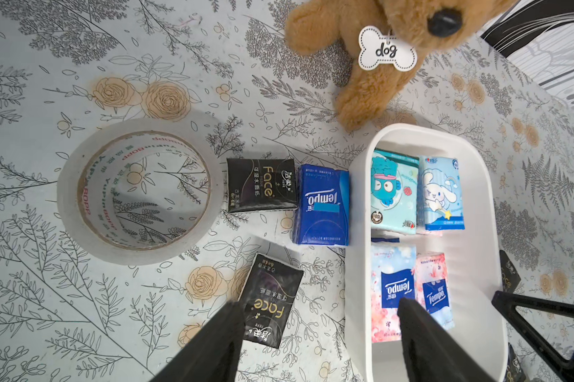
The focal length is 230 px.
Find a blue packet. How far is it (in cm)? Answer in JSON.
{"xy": [323, 212], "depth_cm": 22.2}
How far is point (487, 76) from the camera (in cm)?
40.4
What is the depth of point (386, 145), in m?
0.248
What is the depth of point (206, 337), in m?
0.074
